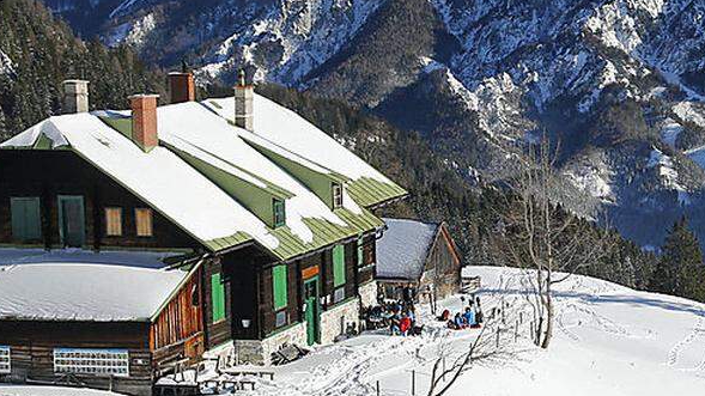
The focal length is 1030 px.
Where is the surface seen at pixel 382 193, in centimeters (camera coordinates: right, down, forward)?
(153, -24, 5212)

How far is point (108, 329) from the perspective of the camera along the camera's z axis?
34666mm

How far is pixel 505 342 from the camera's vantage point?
39696 millimetres

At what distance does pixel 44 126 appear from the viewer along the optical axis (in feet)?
124

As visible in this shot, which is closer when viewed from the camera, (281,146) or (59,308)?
(59,308)

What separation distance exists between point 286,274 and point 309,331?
325 cm

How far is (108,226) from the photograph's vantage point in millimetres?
37086

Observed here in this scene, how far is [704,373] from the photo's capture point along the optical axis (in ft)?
145

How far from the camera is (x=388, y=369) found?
1388 inches

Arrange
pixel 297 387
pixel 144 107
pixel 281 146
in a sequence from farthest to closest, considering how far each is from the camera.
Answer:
pixel 281 146 > pixel 144 107 > pixel 297 387

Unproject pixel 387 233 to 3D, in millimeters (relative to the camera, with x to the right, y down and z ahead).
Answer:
(1880, 1908, 55288)

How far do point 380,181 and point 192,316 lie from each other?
63.4ft

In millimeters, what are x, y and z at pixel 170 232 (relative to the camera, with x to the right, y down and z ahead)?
(-6099, 1166, 36350)

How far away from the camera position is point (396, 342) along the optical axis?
1625 inches

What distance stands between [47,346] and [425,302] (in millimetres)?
23534

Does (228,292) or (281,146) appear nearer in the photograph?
(228,292)

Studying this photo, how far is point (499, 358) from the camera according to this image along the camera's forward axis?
115 ft

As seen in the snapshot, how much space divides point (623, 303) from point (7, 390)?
38.8 meters

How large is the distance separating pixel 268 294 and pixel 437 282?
17994 mm

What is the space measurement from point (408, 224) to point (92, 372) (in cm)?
2470

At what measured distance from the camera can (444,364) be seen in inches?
1342

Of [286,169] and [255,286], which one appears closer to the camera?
[255,286]

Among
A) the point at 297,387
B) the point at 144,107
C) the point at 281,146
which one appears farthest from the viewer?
the point at 281,146
